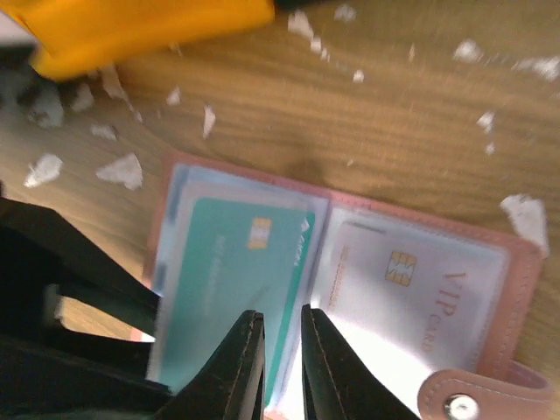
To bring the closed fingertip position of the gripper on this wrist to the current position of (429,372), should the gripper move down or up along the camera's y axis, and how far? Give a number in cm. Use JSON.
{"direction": "down", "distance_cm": 2.7}

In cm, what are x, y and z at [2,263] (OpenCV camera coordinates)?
(-8.2, 1.5, 10.0)

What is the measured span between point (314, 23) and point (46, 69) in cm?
12.4

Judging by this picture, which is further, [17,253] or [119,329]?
[119,329]

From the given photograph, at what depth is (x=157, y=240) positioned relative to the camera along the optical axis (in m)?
0.177

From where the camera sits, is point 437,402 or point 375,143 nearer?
point 437,402

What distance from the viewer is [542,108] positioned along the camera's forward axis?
113 mm

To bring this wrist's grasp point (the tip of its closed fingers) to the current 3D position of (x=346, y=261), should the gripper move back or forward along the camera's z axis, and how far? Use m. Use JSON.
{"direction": "forward", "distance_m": 0.039}

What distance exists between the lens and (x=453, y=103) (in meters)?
0.123

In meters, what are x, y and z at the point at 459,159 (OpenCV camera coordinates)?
(0.065, -0.019, 0.123)

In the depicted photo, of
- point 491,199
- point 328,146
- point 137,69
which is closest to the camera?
point 491,199

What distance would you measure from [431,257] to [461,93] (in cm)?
6.1

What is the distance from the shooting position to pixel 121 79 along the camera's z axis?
18.4cm

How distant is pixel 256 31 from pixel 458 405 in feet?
0.528

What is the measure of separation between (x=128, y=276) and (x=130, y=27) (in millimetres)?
98

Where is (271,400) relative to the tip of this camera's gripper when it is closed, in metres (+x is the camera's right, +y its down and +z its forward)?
(-0.005, 0.048, 0.050)

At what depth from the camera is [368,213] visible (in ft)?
0.438

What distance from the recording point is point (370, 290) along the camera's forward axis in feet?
0.433

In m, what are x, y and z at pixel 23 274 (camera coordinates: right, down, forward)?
(-0.078, 0.019, 0.102)

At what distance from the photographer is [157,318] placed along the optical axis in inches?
4.38

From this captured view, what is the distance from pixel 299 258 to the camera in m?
0.138

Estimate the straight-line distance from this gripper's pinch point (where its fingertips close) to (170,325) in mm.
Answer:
32

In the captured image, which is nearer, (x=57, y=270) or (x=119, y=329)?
(x=57, y=270)

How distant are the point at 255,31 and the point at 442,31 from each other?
77 mm

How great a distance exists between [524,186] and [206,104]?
135mm

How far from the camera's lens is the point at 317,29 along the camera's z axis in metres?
0.142

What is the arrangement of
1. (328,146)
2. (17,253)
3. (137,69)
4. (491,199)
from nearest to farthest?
1. (17,253)
2. (491,199)
3. (328,146)
4. (137,69)
